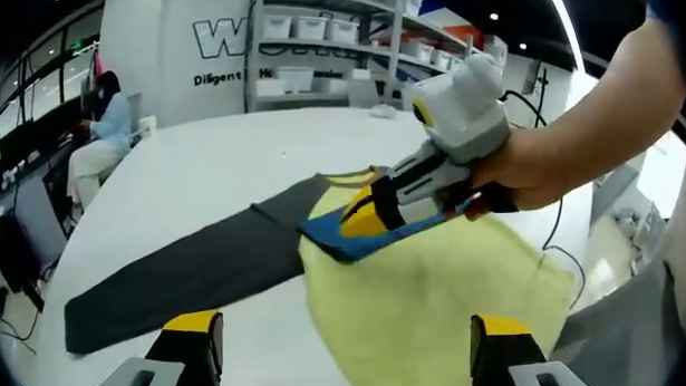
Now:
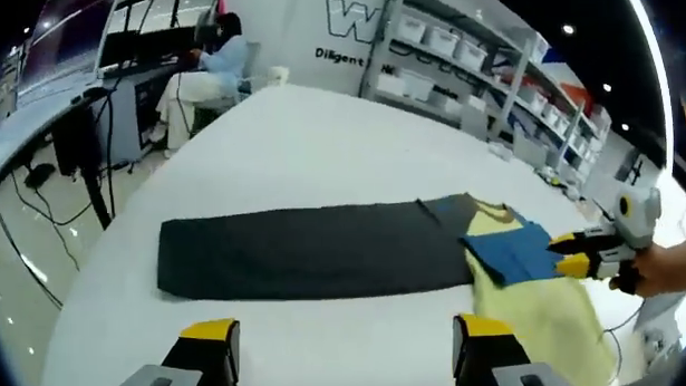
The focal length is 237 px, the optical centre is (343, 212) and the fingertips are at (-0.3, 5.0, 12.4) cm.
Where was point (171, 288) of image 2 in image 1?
[79, 349]
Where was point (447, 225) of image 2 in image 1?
[284, 218]
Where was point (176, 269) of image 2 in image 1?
[79, 333]
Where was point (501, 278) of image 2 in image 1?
[342, 254]
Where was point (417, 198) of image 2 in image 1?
[254, 202]
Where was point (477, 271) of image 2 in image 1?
[308, 258]
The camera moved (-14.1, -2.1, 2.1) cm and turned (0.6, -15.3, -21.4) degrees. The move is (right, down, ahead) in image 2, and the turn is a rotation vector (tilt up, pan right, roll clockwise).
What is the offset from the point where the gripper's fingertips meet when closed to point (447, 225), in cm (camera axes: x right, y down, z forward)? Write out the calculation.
In image 1: (284, 218)
Lens distortion: too large to triangulate
Estimated depth ≈ 30.7 cm
Right of the camera ≈ 14.5 cm
Down from the camera ≈ 1.9 cm
From the fingertips = (right, down, depth) - fingertips = (14.5, 1.9, 30.7) - (-0.3, 5.0, 12.4) = (14.8, -3.1, 18.3) cm
If I closed now, would that point be between the fingertips? no
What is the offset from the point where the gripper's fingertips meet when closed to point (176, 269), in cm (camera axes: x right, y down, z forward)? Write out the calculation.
In image 1: (79, 333)
Lens distortion: too large to triangulate
Estimated depth ≈ 15.1 cm
Right of the camera ≈ -13.3 cm
Down from the camera ≈ 4.6 cm
From the fingertips = (right, down, depth) - fingertips = (-13.3, 4.6, 15.1) - (-0.3, 5.0, 12.4) = (-13.0, -0.4, 2.7) cm
If I closed now, would that point be between the fingertips? no
